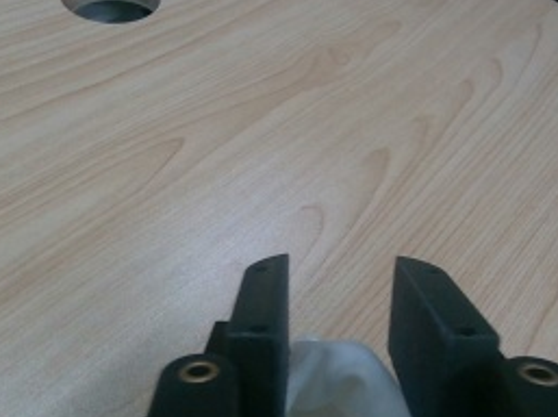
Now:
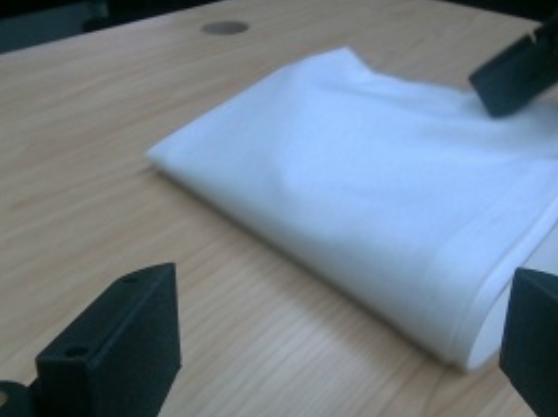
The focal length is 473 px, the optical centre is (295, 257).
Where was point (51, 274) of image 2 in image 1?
out of view
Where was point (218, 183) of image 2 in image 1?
out of view
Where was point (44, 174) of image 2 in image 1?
out of view
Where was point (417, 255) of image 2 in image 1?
out of view
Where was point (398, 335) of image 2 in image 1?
out of view
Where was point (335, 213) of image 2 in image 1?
out of view
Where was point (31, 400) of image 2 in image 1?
on the gripper
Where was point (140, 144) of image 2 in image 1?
out of view
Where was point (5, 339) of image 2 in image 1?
out of view
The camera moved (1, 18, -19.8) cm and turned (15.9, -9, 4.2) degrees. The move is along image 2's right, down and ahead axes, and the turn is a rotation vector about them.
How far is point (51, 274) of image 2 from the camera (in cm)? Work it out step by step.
In image 1: out of view, so can't triangulate
Depth: about 21.3 cm
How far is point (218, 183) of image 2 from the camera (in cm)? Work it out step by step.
In image 1: out of view, so can't triangulate
Depth: about 23.1 cm
